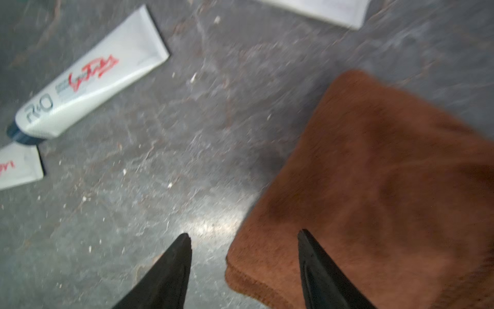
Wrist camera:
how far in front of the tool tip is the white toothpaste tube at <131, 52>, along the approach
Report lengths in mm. Approx. 113 mm.
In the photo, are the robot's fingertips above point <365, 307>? Yes.
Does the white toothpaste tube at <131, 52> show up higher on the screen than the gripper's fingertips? Yes.
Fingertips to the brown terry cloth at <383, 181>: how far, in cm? Approx. 10.4 cm.
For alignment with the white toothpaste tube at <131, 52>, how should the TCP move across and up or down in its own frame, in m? 0.102 m to the left, 0.093 m up.
